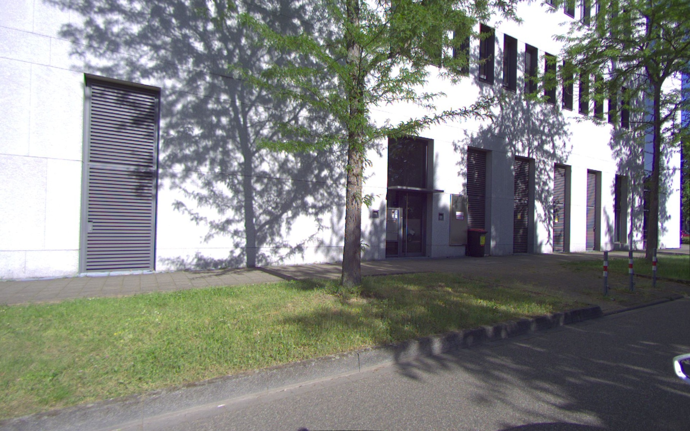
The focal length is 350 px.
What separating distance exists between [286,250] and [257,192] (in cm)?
183

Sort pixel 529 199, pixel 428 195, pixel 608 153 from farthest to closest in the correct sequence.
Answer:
1. pixel 608 153
2. pixel 529 199
3. pixel 428 195

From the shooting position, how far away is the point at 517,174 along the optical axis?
635 inches

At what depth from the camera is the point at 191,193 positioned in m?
8.97

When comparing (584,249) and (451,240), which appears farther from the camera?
(584,249)

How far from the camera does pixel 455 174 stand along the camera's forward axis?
1386 centimetres

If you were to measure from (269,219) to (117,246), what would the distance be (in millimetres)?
3679

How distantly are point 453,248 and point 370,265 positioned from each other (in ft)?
17.5

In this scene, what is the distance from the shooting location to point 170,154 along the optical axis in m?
8.72

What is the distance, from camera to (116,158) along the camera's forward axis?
8.44 meters

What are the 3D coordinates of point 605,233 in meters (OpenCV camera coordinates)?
(14.40, 0.81, 19.78)

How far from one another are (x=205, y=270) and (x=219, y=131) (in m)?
3.49

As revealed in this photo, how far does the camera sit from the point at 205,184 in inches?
359

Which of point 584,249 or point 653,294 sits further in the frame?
point 584,249

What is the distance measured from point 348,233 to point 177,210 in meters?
5.11

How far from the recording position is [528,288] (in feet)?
24.5

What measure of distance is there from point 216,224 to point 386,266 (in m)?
4.66

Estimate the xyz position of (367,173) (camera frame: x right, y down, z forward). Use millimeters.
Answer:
(659, -1412, 11678)

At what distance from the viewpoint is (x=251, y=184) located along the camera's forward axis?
974 centimetres

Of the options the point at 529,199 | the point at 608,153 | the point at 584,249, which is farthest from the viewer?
the point at 608,153

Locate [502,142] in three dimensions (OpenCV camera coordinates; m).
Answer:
(6.65, -3.12, 15.20)

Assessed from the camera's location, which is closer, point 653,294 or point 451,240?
point 653,294

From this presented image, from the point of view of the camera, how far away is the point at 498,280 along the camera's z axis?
844 cm
